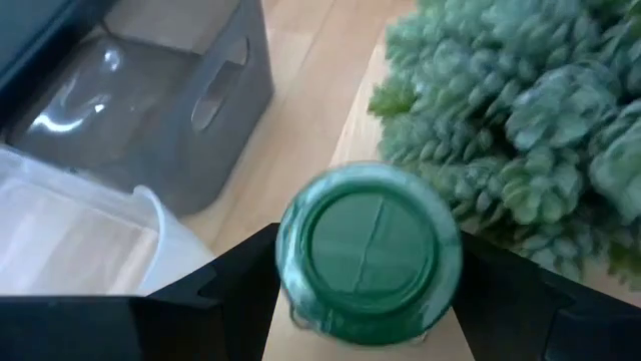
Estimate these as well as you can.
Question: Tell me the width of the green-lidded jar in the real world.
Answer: 4.4 cm

